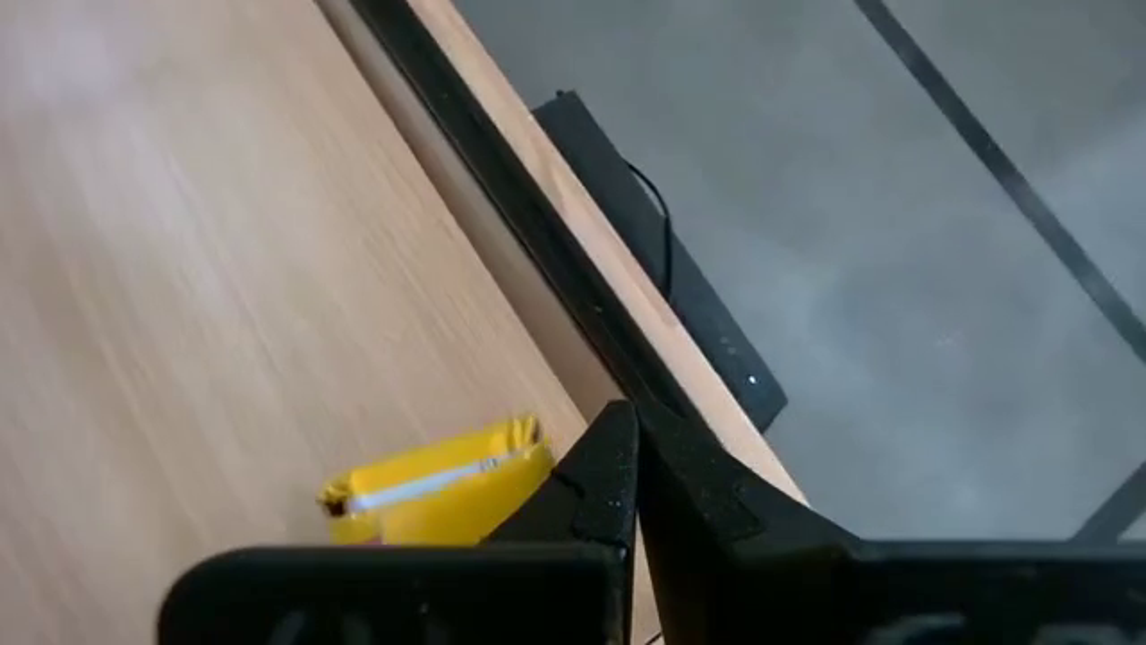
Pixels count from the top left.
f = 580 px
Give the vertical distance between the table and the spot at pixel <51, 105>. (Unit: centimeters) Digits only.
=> 0.0
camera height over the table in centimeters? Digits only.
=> 22.1
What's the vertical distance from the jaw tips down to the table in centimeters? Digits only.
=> 11.4
